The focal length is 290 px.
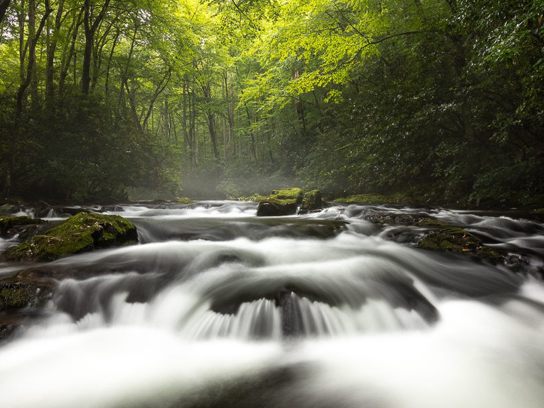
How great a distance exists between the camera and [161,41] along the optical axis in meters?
13.9

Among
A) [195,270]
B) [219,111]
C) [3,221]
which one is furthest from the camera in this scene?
[219,111]

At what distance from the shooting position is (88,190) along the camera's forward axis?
1269 centimetres

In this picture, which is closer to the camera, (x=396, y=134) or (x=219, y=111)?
(x=396, y=134)

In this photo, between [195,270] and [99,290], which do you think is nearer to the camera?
[99,290]

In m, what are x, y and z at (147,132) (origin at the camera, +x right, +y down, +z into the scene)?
(-6.85, -3.94, 16.17)

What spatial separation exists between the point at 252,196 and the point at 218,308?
55.7 ft

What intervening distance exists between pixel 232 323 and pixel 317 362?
92 centimetres

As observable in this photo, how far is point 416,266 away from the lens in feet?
14.2

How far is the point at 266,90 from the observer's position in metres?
16.8

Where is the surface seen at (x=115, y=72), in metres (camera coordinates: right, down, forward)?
(-9.82, -8.27, 18.40)

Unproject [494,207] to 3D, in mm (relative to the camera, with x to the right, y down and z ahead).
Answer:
(6830, 94, 8598)

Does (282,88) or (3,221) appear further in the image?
(282,88)

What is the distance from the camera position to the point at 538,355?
2.40m

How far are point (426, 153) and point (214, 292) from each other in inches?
381

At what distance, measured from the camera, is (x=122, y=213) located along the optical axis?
10.3 meters

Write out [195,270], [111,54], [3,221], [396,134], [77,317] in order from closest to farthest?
[77,317], [195,270], [3,221], [396,134], [111,54]

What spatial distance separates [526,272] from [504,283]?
1.54 feet

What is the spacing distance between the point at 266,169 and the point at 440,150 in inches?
602

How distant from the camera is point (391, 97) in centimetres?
993

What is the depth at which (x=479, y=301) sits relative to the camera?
3.41 meters

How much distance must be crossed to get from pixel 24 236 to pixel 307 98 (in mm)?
17822

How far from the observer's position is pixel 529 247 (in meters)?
4.71
